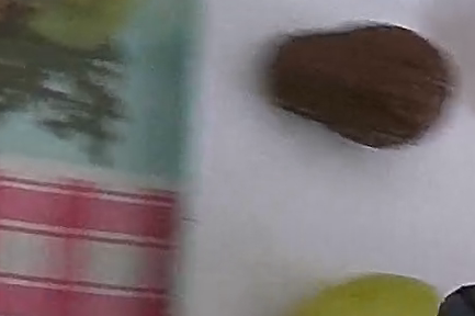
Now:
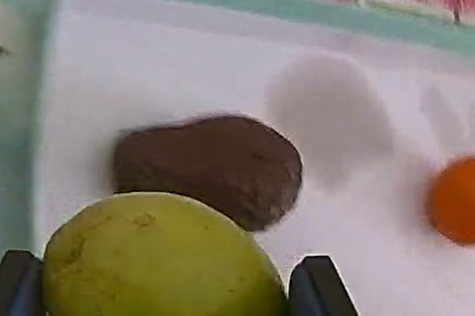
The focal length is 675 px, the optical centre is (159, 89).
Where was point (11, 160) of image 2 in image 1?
[166, 59]
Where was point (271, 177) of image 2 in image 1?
[423, 86]
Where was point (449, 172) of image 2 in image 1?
out of view
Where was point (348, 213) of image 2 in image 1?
out of view
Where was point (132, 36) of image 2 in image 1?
out of view
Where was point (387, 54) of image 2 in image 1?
out of view
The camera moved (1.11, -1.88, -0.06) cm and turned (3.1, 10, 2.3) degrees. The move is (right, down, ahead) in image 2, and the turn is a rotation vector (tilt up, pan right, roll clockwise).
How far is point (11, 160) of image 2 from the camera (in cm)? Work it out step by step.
Same point in image 1: (166, 59)
Lens distortion: small
Without the rotation = (166, 59) rotated by (-3.1, -10, -2.3) degrees = (47, 98)
Parallax in y = 98 − 160 = -62 px
Pixels from centre = 98 − 89 = 9 px
Depth = (focal length × move down − pixels from centre × move ahead) / parallax = (675 × (-1.88) − 9 × (-0.06)) / (-62) = (-1269 − (-0.54)) / (-62) = -1268.46 / (-62) = 20.5 cm
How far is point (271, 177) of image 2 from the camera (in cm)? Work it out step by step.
Same point in image 1: (423, 86)
Lens distortion: too large to triangulate
Depth by eye ≈ 19.5 cm
